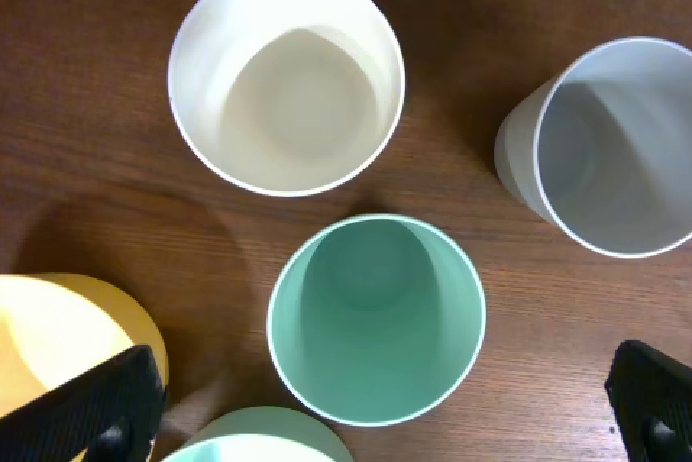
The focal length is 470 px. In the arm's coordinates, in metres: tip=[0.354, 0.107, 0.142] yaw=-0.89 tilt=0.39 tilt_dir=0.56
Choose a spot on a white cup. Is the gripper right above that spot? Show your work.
White cup: pixel (618, 138)
Going straight down, the gripper lands at: (375, 247)
Error right in the picture: about 0.118 m
Error up in the picture: about 0.056 m
Picture right, in the arm's axes = (cos(yaw), sin(yaw)) = (cos(-0.89), sin(-0.89)) = (0.629, -0.777)
Picture up, in the arm's axes = (-sin(yaw), cos(yaw)) = (0.777, 0.629)
Move = error right * picture right + error up * picture up = 0.118 * (0.629, -0.777) + 0.056 * (0.777, 0.629) = (0.118, -0.056) m
Goal = tip + move = (0.354, 0.107) + (0.118, -0.056) = (0.472, 0.051) m
Distance to move = sqrt(0.118^2 + (-0.056)^2) = 0.131 m
Lined up (within 0.02 m)? 0.131 >= 0.02, so no
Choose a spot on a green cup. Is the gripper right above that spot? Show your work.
Green cup: pixel (378, 301)
Going straight down, the gripper lands at: (375, 247)
Error right in the picture: about 0.001 m
Error up in the picture: about -0.029 m
Picture right, in the arm's axes = (cos(yaw), sin(yaw)) = (cos(-0.89), sin(-0.89)) = (0.629, -0.777)
Picture up, in the arm's axes = (-sin(yaw), cos(yaw)) = (0.777, 0.629)
Move = error right * picture right + error up * picture up = 0.001 * (0.629, -0.777) + (-0.029) * (0.777, 0.629) = (-0.022, -0.019) m
Goal = tip + move = (0.354, 0.107) + (-0.022, -0.019) = (0.332, 0.088) m
Distance to move = sqrt((-0.022)^2 + (-0.019)^2) = 0.029 m
Lined up (within 0.02 m)? 0.029 >= 0.02, so no
